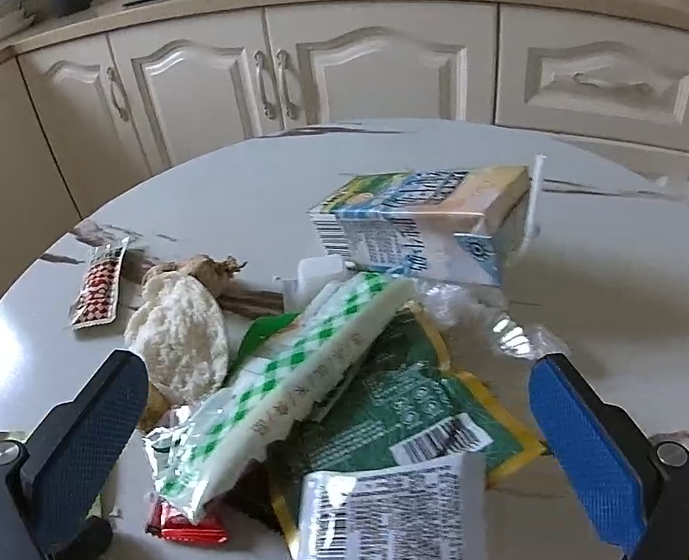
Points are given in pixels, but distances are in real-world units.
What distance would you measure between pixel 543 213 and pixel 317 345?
0.661 feet

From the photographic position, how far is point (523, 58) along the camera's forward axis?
0.632 metres

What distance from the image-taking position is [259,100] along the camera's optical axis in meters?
0.829

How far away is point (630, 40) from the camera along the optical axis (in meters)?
0.545

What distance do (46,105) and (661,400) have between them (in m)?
1.384

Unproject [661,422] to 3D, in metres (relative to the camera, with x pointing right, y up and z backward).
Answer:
(0.155, -0.075, -0.178)

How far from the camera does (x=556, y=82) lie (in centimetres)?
64.2

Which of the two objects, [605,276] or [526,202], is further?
[605,276]

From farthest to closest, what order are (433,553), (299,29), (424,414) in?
(299,29) > (424,414) > (433,553)

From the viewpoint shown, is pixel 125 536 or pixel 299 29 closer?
pixel 125 536

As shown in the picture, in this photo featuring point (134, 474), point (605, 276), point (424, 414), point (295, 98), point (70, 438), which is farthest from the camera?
point (295, 98)

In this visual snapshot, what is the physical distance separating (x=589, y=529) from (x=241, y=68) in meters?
0.866

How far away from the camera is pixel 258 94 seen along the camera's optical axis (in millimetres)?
819

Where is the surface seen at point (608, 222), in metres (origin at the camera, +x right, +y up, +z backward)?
(0.188, 0.036, -0.284)

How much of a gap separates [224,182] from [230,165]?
28 mm

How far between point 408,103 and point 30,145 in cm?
105.5

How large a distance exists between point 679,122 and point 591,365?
0.680 metres

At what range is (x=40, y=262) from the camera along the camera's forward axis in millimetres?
308

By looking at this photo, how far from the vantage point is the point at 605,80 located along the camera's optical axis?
1.996 ft

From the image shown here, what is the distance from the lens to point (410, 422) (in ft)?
0.540

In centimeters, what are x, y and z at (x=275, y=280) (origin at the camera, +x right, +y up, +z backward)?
(-4.2, 0.0, -27.7)

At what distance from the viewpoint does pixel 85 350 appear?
9.70 inches
